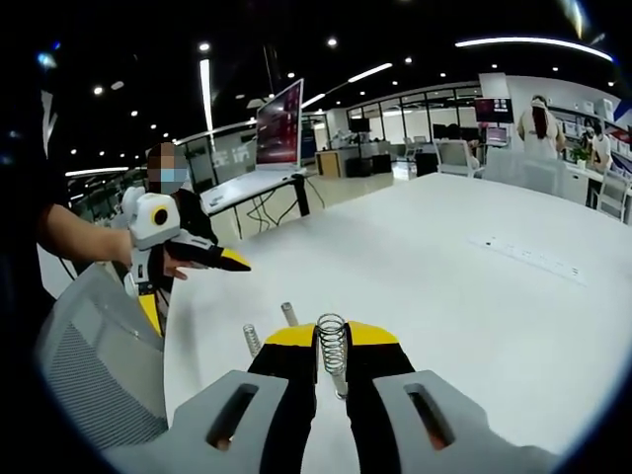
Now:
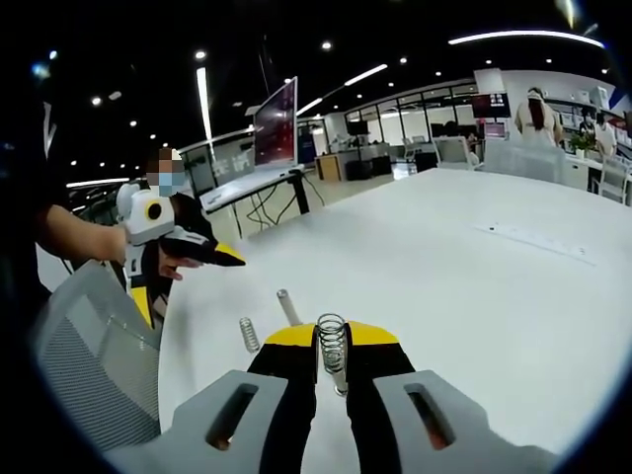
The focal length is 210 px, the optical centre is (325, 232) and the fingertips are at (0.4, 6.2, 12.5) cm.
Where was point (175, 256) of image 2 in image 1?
[180, 259]
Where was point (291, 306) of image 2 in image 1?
[294, 316]
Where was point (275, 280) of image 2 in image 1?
[277, 285]
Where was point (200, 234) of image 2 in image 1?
[205, 238]
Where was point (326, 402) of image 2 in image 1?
[327, 405]
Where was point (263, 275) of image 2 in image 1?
[265, 278]
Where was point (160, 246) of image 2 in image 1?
[165, 249]
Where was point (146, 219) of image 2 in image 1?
[152, 225]
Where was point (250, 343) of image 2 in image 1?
[254, 348]
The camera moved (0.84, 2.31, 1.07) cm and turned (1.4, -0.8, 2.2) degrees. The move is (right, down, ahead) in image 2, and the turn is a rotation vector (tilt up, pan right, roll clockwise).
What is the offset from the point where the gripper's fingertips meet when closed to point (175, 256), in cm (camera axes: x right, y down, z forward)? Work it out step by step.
Same point in image 1: (180, 259)
Lens distortion: too large to triangulate
Depth: about 23.7 cm
Right of the camera: about -20.9 cm
Down from the camera: about 3.3 cm
From the fingertips = (right, down, depth) - fingertips = (-20.9, 3.3, 23.7) - (0.4, 6.2, 12.5) = (-21.3, -2.9, 11.2) cm
Would the fingertips close on that exact spot? no
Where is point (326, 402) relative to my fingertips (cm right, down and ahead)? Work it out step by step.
Same point in image 1: (327, 405)
Lens distortion: too large to triangulate
Depth: about 13.6 cm
Right of the camera: about 0.1 cm
Down from the camera: about 14.5 cm
From the fingertips = (right, down, depth) - fingertips = (0.1, 14.5, 13.6) - (0.4, 6.2, 12.5) = (-0.3, 8.3, 1.1) cm
Would the fingertips close on that exact spot? no
